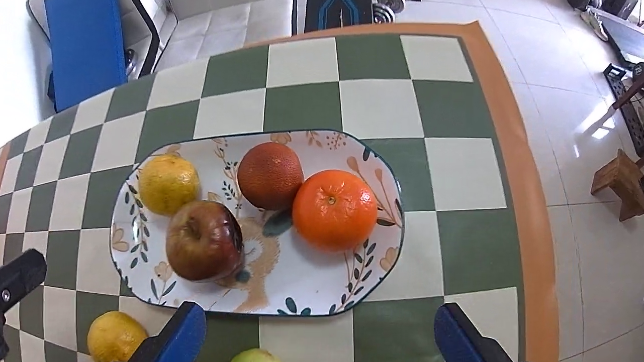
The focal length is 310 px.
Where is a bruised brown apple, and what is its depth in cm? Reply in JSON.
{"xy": [204, 236], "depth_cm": 20.9}
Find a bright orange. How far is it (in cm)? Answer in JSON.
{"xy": [336, 204], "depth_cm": 21.2}
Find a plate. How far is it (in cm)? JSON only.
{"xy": [285, 277], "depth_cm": 24.9}
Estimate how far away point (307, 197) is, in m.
0.218
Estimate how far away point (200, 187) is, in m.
0.278
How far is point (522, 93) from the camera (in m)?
1.055
